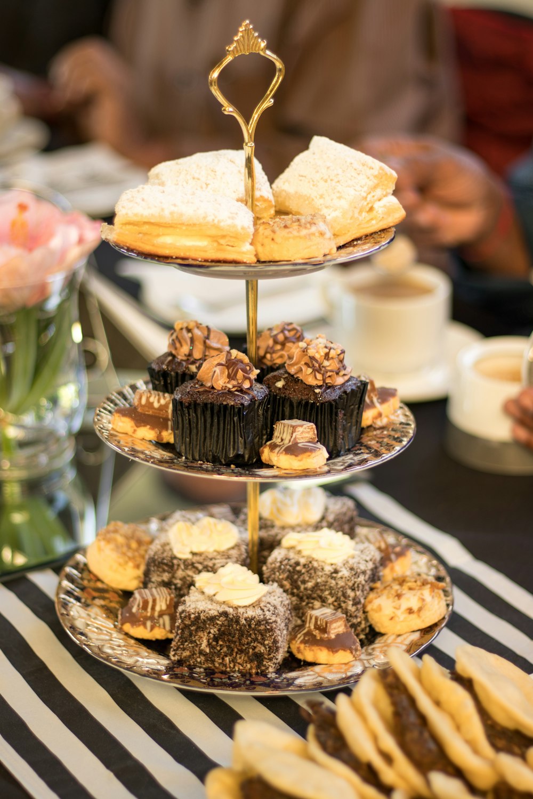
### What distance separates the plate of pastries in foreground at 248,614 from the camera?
0.863 metres

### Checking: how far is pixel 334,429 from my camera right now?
0.875 metres

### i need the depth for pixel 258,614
0.863 metres

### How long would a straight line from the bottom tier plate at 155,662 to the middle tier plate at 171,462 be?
0.135 metres

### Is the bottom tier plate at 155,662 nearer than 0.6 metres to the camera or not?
no

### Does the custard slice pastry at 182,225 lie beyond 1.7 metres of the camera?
no

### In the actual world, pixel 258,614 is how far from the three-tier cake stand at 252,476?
0.096 metres

